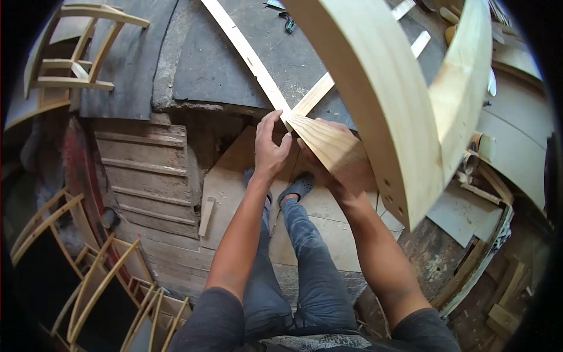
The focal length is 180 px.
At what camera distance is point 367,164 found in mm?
132

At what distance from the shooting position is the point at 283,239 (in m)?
1.17

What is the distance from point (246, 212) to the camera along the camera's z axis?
34.7cm

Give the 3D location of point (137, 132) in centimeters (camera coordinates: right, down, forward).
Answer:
(-64.9, -20.8, 61.6)

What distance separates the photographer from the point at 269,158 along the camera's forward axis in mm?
355

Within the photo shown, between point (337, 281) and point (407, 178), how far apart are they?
0.52 meters

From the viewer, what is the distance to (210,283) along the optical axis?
0.936 feet

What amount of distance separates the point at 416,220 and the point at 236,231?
0.30 m

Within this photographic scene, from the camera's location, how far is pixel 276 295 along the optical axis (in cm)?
45.0

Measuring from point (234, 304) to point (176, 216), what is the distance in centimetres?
91.9

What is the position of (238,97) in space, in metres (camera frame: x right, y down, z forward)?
(-0.139, -0.268, 0.552)

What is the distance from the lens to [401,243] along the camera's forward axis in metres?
1.20

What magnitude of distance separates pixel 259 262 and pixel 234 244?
0.20m

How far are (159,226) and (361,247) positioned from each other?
4.068 feet

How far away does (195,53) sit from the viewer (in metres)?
0.47

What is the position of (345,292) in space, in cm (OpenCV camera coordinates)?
(19.8, 34.8, 45.6)

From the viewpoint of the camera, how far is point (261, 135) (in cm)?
35.9
